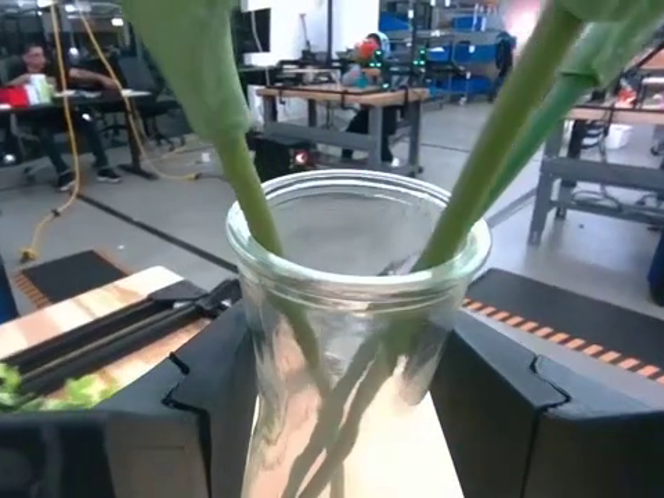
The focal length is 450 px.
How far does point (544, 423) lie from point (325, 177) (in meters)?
0.072

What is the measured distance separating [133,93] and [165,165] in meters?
0.696

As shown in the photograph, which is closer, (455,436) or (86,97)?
(455,436)

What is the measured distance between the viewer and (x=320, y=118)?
374.2cm

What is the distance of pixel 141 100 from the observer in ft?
13.288

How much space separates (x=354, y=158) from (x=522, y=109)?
3.483m

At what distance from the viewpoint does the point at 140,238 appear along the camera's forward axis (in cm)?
291.9

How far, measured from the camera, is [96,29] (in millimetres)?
3941

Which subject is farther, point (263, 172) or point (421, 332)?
point (263, 172)

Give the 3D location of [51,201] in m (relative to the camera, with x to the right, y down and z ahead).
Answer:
(-2.337, -0.398, 3.601)

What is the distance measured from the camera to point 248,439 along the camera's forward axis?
0.294 feet

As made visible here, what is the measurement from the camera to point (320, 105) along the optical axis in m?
3.720

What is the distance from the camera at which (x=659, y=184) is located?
229.4cm

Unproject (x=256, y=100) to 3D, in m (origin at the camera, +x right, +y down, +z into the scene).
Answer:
(-0.644, -1.262, 3.776)

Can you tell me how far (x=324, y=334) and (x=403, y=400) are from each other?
2.5cm

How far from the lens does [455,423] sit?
3.41 inches

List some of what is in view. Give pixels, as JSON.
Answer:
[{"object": "clear glass vase", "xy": [352, 347]}]

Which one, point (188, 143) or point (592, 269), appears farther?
point (188, 143)
